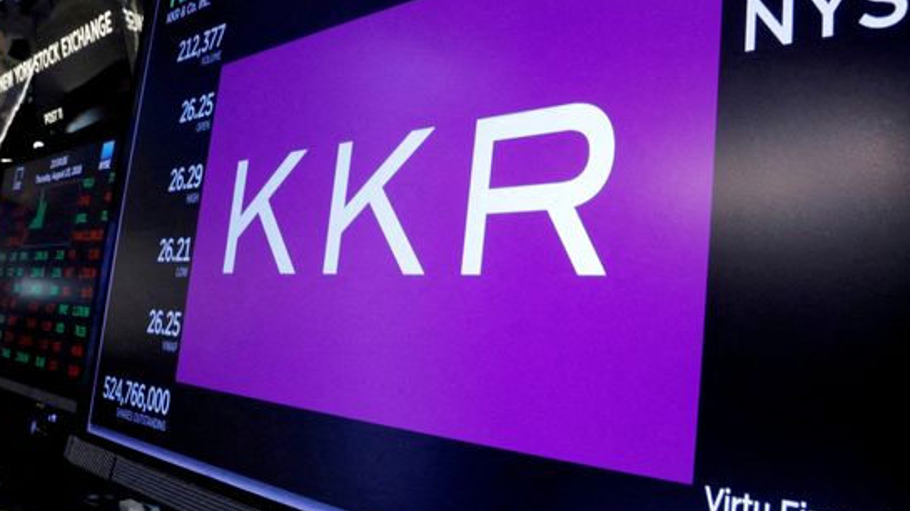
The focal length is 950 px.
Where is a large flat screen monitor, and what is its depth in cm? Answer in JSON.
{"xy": [44, 271], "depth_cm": 224.1}
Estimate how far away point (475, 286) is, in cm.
116.4
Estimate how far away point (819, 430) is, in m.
0.906
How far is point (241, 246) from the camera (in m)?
1.478
